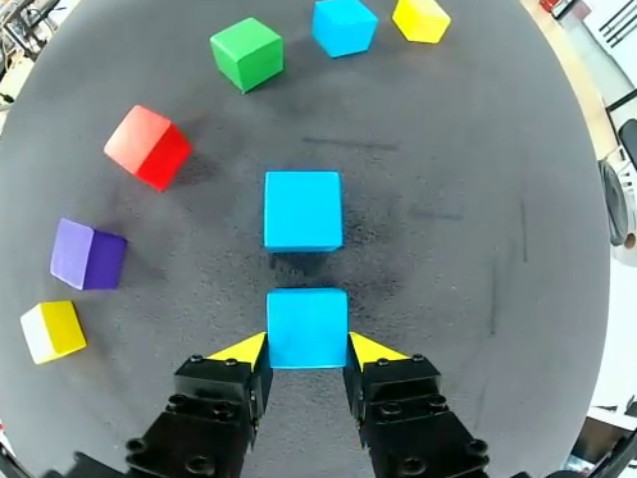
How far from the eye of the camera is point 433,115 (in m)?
0.150

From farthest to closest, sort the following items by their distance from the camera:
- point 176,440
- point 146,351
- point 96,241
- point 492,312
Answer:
point 492,312, point 146,351, point 96,241, point 176,440

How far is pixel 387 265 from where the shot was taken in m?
0.135

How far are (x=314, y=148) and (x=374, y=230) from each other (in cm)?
5.4

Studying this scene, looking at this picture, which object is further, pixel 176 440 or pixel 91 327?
pixel 91 327

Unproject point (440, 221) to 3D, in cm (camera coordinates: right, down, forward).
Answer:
(6.8, -1.0, 14.1)

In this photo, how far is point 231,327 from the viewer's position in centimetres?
12.3

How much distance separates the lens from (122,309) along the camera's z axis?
118 mm

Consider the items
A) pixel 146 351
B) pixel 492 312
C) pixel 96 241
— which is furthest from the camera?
pixel 492 312

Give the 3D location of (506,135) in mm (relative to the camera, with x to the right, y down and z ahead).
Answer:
(141, -78, 156)

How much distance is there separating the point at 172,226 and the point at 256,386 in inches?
3.71

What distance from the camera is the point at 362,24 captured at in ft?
0.411

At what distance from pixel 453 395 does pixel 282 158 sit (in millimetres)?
170

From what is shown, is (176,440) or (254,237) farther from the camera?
(254,237)

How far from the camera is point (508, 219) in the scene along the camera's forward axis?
14.6cm

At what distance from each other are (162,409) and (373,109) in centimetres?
21.5

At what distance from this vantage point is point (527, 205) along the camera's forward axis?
15.0cm

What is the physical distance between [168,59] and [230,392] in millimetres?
203

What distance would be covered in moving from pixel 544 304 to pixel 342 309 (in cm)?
16.5

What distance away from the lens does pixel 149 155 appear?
0.101m

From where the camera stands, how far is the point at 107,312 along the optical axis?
0.380 ft

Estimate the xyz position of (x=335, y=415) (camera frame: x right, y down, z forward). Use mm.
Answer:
(9, 94, 122)
